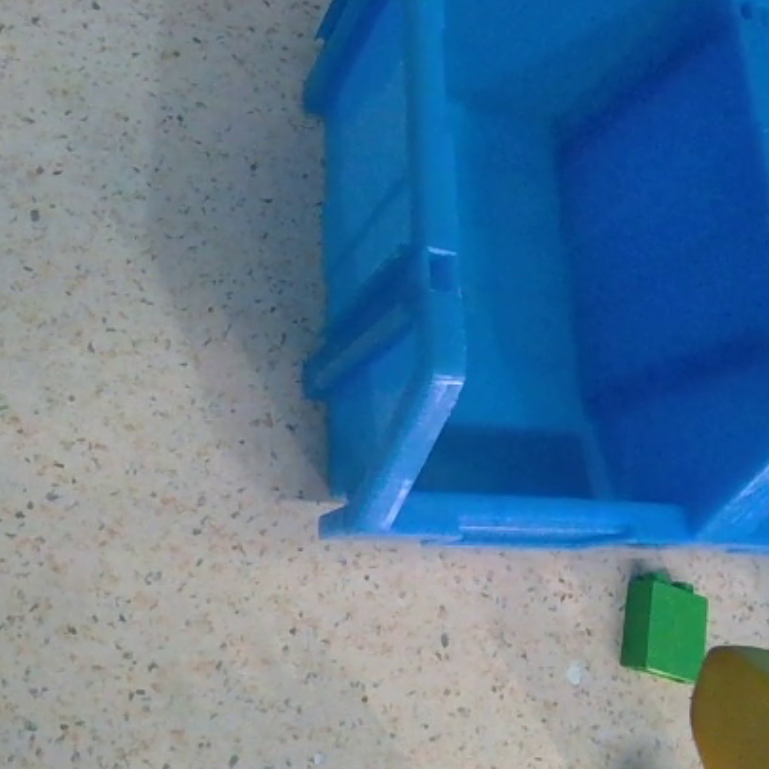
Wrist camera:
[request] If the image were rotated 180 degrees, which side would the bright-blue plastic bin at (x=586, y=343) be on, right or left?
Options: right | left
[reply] left
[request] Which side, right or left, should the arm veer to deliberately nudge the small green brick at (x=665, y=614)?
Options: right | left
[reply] right
